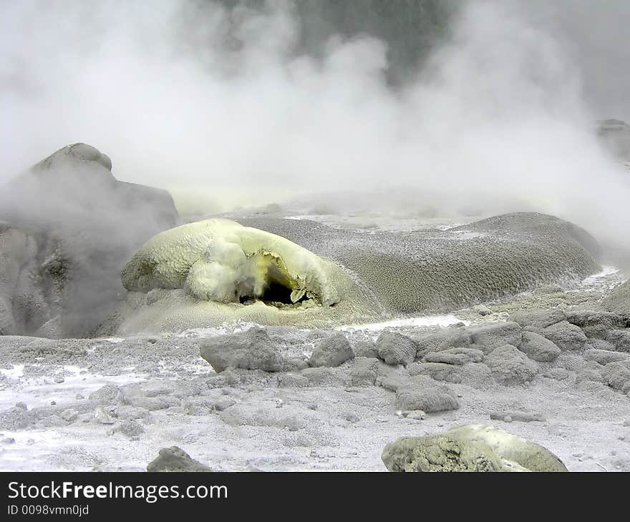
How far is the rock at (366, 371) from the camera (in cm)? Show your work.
Edges: (350, 373), (378, 373)
Physical size ≈ 20.0 cm
Size in pixels = 378 - 350 = 28 px
Focal length ≈ 2040 px
Depth = focal length × physical size / size in pixels = 2040 × 20.0 / 28 = 1457.1 cm
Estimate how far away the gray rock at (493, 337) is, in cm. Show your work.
Edges: (472, 342), (521, 332)
Physical size ≈ 36.6 cm
Size in pixels = √((521 - 472)² + (342 - 332)²) = 50 px
Depth = focal length × physical size / size in pixels = 2040 × 36.6 / 50 = 1493.3 cm
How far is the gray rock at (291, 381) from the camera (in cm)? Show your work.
Edges: (277, 380), (308, 380)
Physical size ≈ 21.2 cm
Size in pixels = 308 - 277 = 31 px
Depth = focal length × physical size / size in pixels = 2040 × 21.2 / 31 = 1395.1 cm
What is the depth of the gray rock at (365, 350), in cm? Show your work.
Edges: (353, 348), (376, 351)
Physical size ≈ 16.7 cm
Size in pixels = √((376 - 353)² + (351 - 348)²) = 23 px
Depth = focal length × physical size / size in pixels = 2040 × 16.7 / 23 = 1481.2 cm
